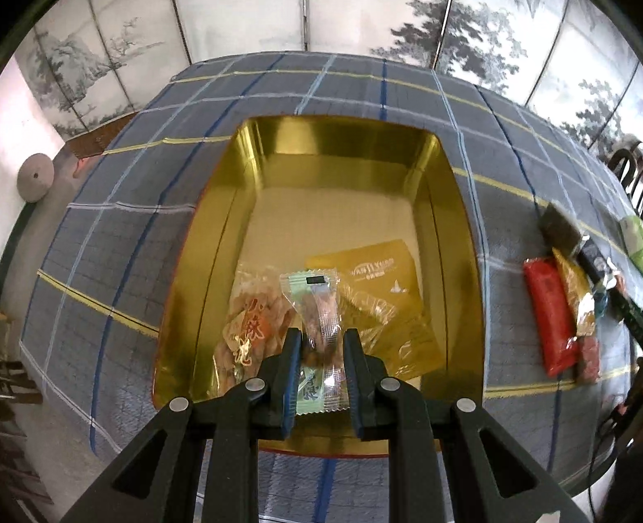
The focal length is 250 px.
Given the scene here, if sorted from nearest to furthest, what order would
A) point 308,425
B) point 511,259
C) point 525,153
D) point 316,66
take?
point 308,425, point 511,259, point 525,153, point 316,66

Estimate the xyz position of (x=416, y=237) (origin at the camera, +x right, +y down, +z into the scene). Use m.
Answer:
(0.077, -0.020, 0.195)

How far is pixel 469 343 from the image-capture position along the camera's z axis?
12.4 centimetres

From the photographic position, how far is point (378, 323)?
5.58 inches

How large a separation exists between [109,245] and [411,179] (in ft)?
1.021

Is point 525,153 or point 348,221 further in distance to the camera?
point 525,153

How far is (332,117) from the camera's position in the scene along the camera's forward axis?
0.625ft

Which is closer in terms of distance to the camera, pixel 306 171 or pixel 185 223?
pixel 185 223

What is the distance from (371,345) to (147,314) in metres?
0.169

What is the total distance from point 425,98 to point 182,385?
452 millimetres

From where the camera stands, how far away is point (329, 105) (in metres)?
0.284

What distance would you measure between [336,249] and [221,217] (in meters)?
0.093

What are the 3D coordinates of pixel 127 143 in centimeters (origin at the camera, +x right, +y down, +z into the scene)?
(-29.9, -18.6, 27.5)

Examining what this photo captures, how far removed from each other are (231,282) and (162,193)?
14.0 cm

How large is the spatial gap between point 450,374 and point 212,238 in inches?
7.59

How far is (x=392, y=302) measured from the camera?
0.148 metres

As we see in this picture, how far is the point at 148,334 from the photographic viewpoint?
0.512 ft

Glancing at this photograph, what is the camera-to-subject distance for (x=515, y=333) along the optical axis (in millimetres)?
157

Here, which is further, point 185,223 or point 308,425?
point 185,223

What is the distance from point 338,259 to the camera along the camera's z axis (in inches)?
6.64

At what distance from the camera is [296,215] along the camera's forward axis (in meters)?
0.202

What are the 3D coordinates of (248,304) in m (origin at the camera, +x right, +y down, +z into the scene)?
(-0.044, 0.026, 0.147)

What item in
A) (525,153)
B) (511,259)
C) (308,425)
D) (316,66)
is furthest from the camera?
(316,66)
